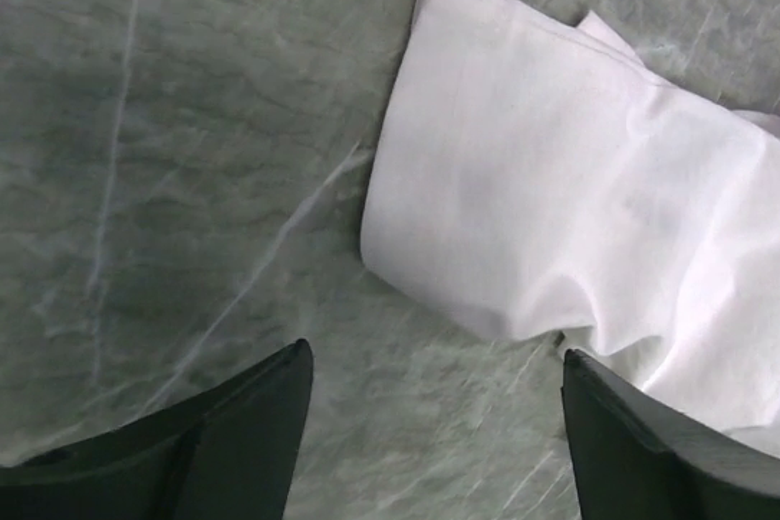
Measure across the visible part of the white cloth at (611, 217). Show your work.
Real size ~ 9.3 cm
Edges: (563, 329), (669, 84)
Apparent size = sqrt((669 - 563)**2 + (329 - 84)**2) = 267 px
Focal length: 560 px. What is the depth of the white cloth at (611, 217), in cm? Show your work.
Depth = focal length * real size / apparent size = 560 * 9.3 / 267 = 19.5 cm
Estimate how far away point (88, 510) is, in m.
0.06
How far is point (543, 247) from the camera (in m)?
0.18
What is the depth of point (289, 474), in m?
0.13
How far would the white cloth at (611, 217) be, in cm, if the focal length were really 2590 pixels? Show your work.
Depth = focal length * real size / apparent size = 2590 * 9.3 / 267 = 90.2 cm
